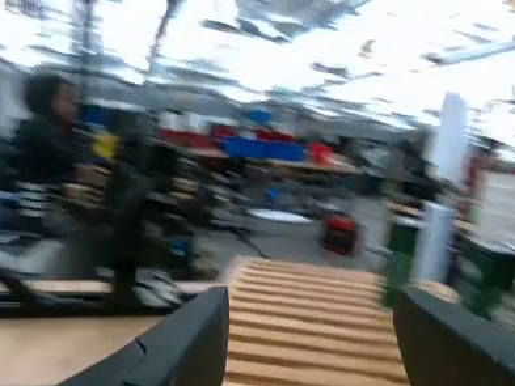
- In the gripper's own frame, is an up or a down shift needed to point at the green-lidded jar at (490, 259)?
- down
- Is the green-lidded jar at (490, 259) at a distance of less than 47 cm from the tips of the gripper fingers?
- yes
